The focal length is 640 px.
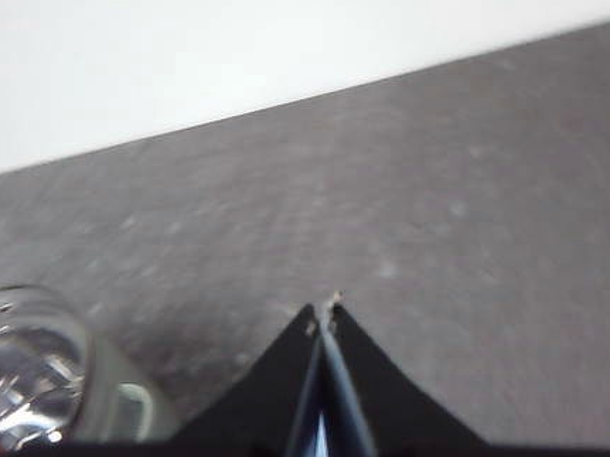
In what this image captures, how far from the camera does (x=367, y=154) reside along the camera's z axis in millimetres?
686

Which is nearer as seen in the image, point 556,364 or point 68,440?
point 68,440

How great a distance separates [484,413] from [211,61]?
1.931 feet

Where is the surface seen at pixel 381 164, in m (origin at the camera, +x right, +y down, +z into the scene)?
(0.080, -0.067, 0.662)

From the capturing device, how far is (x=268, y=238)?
0.648 metres

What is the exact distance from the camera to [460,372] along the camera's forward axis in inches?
17.66

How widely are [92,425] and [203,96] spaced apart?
0.584 meters

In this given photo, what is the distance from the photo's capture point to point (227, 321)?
1.907ft

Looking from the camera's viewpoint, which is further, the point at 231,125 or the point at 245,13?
the point at 231,125

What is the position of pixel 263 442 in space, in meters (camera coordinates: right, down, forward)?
(-0.005, 0.026, 0.079)

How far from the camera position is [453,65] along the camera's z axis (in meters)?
0.751

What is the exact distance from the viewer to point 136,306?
0.650 m

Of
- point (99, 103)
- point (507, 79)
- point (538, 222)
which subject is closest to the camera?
point (538, 222)

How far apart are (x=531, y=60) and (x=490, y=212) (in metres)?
0.246

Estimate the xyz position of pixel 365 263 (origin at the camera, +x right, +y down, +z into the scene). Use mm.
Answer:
(54, 31, 565)

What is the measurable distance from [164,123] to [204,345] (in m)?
0.452

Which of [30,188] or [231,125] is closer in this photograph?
[231,125]

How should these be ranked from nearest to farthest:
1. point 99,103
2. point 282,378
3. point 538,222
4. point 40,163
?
point 282,378, point 538,222, point 99,103, point 40,163

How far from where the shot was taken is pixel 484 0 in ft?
2.333

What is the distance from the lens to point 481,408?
424 mm

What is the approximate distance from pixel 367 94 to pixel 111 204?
356 millimetres

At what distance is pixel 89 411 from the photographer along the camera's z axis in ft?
1.234

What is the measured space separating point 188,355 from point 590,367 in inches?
12.82
